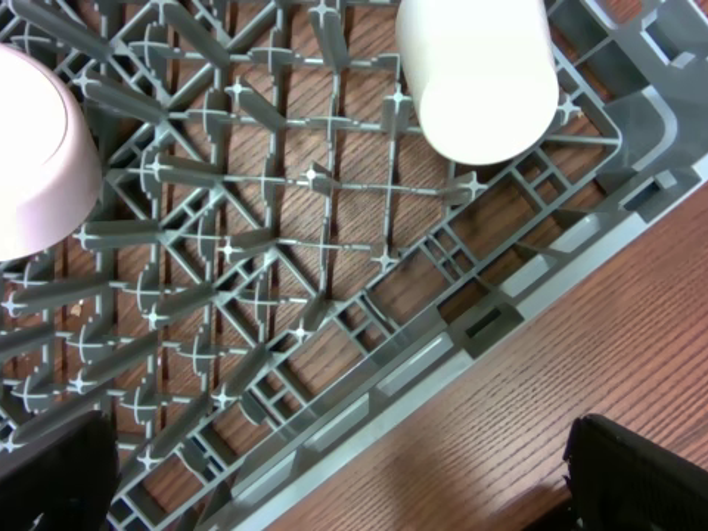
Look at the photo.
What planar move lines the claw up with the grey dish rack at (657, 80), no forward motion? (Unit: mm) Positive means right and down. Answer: +151, -57
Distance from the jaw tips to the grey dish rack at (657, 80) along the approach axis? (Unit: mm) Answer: 175
